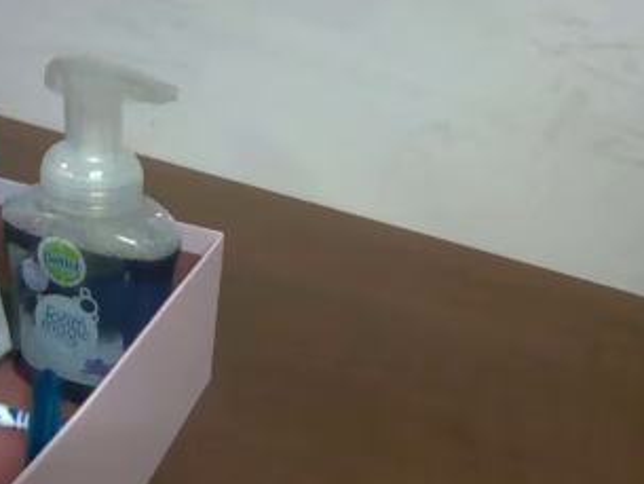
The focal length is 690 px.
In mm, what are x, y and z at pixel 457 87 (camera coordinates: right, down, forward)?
(115, -129, 581)

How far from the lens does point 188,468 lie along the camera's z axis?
32.9 cm

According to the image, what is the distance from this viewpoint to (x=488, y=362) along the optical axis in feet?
1.489

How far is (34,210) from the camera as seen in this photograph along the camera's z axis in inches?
12.47

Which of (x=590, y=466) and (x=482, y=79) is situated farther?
(x=482, y=79)

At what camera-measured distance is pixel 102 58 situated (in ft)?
2.188

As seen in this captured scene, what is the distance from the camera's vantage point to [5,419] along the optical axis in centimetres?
33.3

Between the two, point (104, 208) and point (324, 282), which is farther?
point (324, 282)

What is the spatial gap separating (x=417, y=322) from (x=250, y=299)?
0.392 feet

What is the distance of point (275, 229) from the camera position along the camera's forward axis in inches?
23.28

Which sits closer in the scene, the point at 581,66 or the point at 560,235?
the point at 581,66

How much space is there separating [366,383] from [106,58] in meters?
0.423

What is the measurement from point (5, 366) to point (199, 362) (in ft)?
0.342

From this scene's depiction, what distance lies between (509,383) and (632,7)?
307 millimetres

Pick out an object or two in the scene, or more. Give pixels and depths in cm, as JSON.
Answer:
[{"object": "pale wall", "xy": [560, 66], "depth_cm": 55.0}, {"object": "container", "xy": [150, 413], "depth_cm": 29.4}]

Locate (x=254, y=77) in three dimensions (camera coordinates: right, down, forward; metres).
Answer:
(-0.058, -0.145, 0.630)

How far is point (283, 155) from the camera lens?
25.60 inches

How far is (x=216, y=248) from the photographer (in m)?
0.340
